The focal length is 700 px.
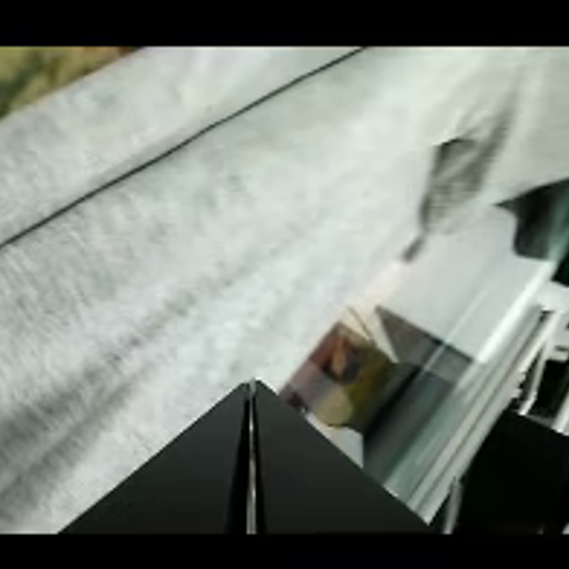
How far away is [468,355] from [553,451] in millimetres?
141

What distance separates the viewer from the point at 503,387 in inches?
26.28

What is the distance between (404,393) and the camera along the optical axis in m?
0.501

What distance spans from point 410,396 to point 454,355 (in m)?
0.058

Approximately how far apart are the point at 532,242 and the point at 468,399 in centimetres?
14.7

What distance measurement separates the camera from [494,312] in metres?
0.594

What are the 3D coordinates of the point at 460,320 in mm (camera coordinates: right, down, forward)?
(131, 27, 529)

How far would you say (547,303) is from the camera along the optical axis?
759 mm

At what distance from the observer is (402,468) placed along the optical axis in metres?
0.517

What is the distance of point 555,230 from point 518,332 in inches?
4.25

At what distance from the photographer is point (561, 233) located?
27.27 inches

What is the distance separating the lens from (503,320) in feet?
2.018

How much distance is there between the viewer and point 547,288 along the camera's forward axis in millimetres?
731

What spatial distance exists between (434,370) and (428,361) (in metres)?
0.021

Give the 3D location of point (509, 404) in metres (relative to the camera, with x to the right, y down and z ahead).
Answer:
(0.213, 0.115, 0.671)

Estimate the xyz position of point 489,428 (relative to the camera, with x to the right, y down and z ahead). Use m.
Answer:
(0.185, 0.130, 0.637)

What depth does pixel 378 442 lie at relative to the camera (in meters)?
0.497
